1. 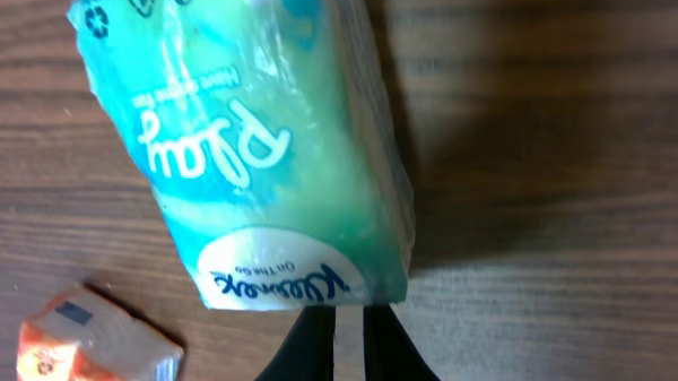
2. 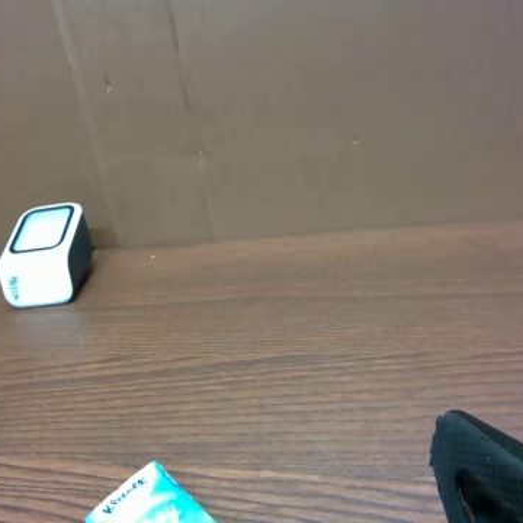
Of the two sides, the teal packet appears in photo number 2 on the left.
